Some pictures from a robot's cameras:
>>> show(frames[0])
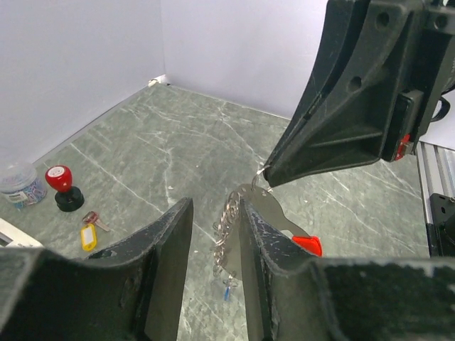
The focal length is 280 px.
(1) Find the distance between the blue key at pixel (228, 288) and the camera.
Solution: 39 cm from the camera.
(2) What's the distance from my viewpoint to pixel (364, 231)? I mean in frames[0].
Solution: Somewhere near 47 cm.
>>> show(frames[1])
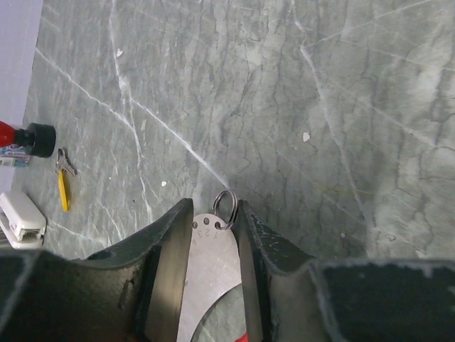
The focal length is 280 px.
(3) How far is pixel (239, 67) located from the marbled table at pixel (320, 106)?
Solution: Straight line: 6 cm.
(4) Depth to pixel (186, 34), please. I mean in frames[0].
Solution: I'd say 75 cm.
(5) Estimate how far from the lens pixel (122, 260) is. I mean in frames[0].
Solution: Roughly 7 cm from the viewpoint.
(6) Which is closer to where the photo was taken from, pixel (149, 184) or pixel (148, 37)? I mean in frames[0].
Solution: That would be pixel (149, 184).
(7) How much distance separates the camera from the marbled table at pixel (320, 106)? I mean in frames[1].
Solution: The depth is 13 cm.
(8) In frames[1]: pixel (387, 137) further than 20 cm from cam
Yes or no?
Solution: no
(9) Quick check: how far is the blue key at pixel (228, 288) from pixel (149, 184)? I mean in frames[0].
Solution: Somewhere around 24 cm.
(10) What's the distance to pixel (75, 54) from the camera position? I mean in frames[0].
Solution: It's about 55 cm away.
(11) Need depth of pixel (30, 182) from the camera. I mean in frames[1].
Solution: I'd say 38 cm.
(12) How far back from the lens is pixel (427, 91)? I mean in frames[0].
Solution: 16 cm from the camera.
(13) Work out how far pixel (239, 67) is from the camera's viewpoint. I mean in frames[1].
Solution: I'd say 16 cm.
